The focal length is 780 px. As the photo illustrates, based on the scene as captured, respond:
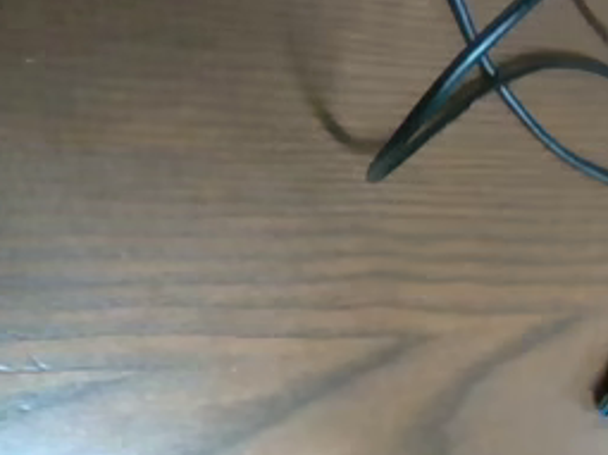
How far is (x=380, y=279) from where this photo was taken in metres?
0.290

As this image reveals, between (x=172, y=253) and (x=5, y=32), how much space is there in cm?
8.2

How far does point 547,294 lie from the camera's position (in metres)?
0.325

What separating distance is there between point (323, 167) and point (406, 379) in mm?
87

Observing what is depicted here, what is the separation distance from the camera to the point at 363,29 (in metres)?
0.289

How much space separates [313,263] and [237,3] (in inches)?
3.65

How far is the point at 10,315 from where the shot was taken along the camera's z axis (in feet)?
0.772

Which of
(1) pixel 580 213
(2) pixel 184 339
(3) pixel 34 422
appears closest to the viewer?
(3) pixel 34 422

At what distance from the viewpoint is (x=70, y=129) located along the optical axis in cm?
24.4

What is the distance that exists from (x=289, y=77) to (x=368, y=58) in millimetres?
34

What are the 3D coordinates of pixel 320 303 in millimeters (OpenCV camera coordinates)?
(6, 28, 279)

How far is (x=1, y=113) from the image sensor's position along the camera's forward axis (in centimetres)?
23.5

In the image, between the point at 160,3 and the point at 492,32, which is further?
the point at 492,32

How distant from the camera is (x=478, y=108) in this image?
12.24 inches

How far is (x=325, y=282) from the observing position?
0.280m

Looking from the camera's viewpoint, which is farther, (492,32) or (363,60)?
(492,32)

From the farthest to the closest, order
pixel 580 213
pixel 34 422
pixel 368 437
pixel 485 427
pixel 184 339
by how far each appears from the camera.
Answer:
pixel 580 213, pixel 485 427, pixel 368 437, pixel 184 339, pixel 34 422

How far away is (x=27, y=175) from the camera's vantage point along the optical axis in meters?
0.238

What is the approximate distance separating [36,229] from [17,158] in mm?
22

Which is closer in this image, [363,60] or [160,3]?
[160,3]

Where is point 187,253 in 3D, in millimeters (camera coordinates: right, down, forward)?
(-38, 9, 258)

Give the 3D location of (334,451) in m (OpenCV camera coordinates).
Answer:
(0.012, 0.082, 0.281)

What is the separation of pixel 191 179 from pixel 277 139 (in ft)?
0.113
